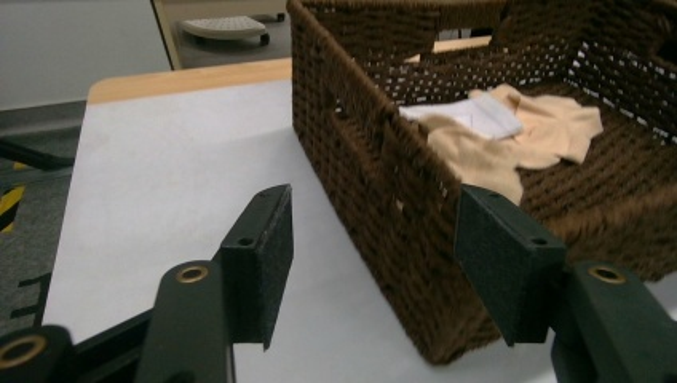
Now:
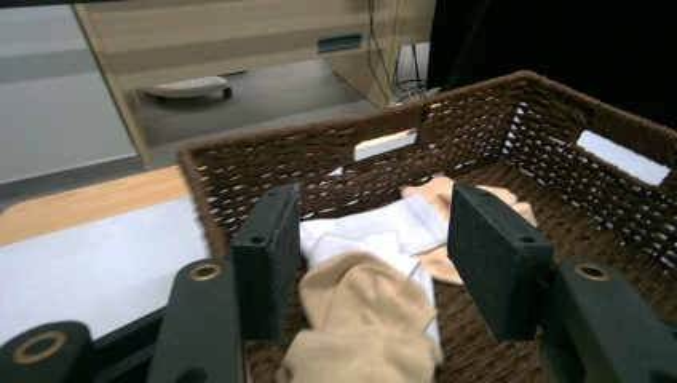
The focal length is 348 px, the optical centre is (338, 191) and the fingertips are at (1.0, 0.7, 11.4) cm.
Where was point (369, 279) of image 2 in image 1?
[452, 139]
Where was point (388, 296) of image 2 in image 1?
[472, 149]
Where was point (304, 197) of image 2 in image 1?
[382, 79]
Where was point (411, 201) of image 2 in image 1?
[479, 101]
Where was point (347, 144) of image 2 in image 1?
[430, 29]
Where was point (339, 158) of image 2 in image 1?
[420, 44]
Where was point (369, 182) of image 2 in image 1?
[442, 77]
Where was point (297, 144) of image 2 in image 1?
[387, 19]
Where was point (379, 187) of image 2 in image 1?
[448, 86]
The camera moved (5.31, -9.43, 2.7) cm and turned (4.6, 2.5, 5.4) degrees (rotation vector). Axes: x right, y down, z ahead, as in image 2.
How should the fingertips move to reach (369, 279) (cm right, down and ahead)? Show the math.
Match in image 1: (452, 139)
Lens distortion: small
Corrected for the turn = (452, 139) rotated by (-4.6, -2.5, -5.4) degrees = (430, 158)
Disparity in y = 158 − 279 = -121 px
Pixels from centre = 158 − 191 = -33 px
Depth = (focal length × move down − pixels from centre × move ahead) / disparity = (348 × (-9.43) − (-33) × 2.7) / (-121) = (-3281.64 − (-89.1)) / (-121) = -3192.54 / (-121) = 26.4 cm
Right of the camera = (x − centre x) × depth / focal length = (369 − 338) × 26.4 / 348 = 2.4 cm
Down from the camera = (y − centre y) × depth / focal length = (279 − 191) × 26.4 / 348 = 6.7 cm
Offset = (right, down, depth) − fingertips = (2.4, 6.7, 26.4) − (1.0, 0.7, 11.4) = (1.4, 6.0, 15.0) cm
If I closed now, would that point be between the fingertips? no
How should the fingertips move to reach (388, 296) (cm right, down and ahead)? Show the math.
Match in image 1: (472, 149)
Lens distortion: small
Corrected for the turn = (472, 149) rotated by (-4.6, -2.5, -5.4) degrees = (451, 166)
Disparity in y = 166 − 296 = -130 px
Pixels from centre = 166 − 191 = -25 px
Depth = (focal length × move down − pixels from centre × move ahead) / disparity = (348 × (-9.43) − (-25) × 2.7) / (-130) = (-3281.64 − (-67.5)) / (-130) = -3214.14 / (-130) = 24.7 cm
Right of the camera = (x − centre x) × depth / focal length = (388 − 338) × 24.7 / 348 = 3.5 cm
Down from the camera = (y − centre y) × depth / focal length = (296 − 191) × 24.7 / 348 = 7.5 cm
Offset = (right, down, depth) − fingertips = (3.5, 7.5, 24.7) − (1.0, 0.7, 11.4) = (2.5, 6.8, 13.3) cm
If I closed now, would that point be between the fingertips? no
